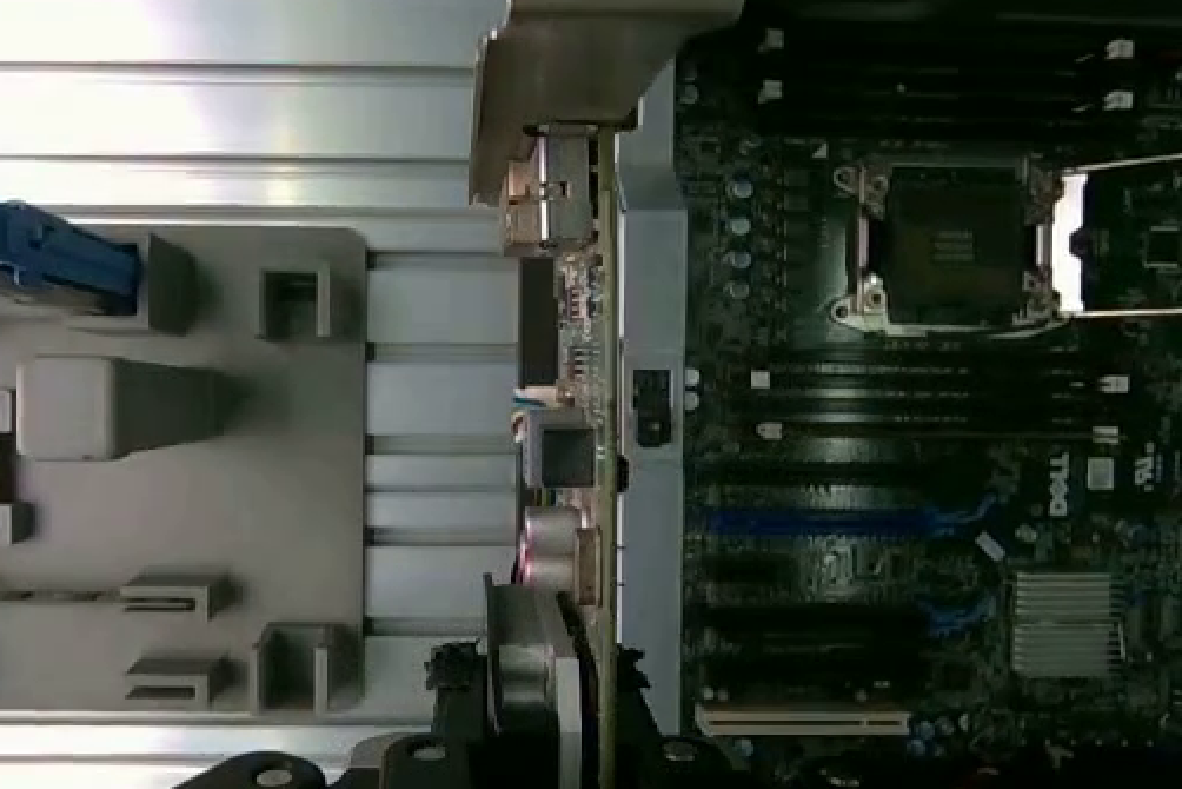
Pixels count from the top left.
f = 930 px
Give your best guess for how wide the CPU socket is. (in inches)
approx. 3.3 in
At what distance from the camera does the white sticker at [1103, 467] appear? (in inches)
approx. 15.4 in
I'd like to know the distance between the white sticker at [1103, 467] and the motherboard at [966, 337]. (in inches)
approx. 3.2 in
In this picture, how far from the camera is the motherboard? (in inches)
approx. 15.3 in
